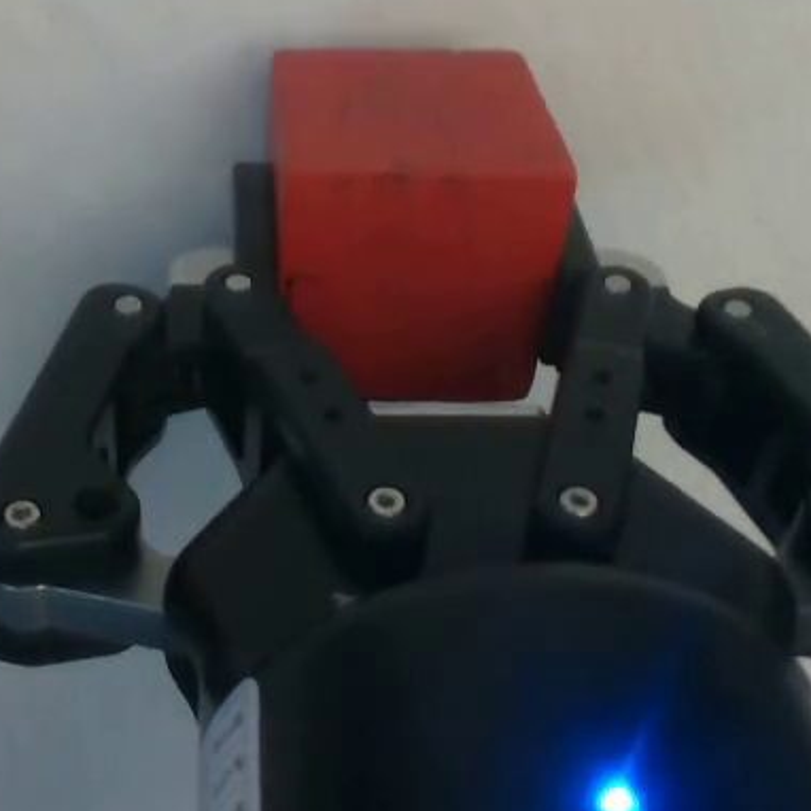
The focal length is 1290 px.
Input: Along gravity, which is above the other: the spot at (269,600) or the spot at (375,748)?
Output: It's the spot at (375,748).
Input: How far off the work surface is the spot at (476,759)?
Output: Its height is 18.5 centimetres.
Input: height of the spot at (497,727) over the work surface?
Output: It's 18.3 centimetres up.
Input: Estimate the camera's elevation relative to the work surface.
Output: The camera is at 24.6 centimetres.
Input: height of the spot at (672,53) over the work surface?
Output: It's 0.0 centimetres up.
